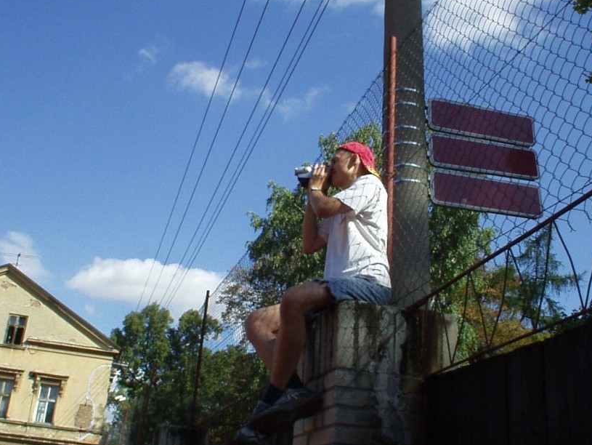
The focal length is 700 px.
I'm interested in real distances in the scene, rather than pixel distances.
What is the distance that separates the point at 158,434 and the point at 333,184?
519cm

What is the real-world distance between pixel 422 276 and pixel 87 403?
93.5 ft

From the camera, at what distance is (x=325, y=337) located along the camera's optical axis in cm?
336

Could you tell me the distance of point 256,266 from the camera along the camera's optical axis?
568 inches

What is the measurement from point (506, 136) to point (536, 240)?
65cm

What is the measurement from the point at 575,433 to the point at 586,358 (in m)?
0.25

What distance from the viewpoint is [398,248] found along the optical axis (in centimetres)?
410

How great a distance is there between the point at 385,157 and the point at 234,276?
3.61 meters

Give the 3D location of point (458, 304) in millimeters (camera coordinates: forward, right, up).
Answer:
(12268, 2868, -1439)

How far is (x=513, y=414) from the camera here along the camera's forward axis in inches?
105

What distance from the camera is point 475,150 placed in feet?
12.3

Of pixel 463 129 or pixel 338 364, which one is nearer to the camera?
pixel 338 364

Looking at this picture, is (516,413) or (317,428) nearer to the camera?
(516,413)

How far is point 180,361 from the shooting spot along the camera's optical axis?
33.6 metres

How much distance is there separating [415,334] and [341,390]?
1.55 feet

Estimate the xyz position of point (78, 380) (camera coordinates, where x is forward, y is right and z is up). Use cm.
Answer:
(3009, -930, -676)

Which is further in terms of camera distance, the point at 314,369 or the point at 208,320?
the point at 208,320

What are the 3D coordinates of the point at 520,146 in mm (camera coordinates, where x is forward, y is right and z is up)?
(3339, 1083, 366)

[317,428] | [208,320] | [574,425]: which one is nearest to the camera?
[574,425]

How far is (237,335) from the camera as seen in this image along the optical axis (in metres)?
6.54

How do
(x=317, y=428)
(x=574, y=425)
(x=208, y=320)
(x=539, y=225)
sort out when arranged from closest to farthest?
(x=574, y=425) < (x=539, y=225) < (x=317, y=428) < (x=208, y=320)

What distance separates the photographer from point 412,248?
4.08m

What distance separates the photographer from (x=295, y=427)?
11.7 ft
